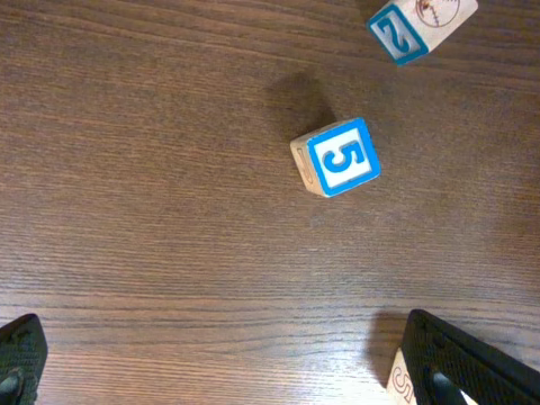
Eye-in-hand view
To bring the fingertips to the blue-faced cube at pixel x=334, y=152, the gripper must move five centimetres to the right, two centimetres up and ten centimetres forward.
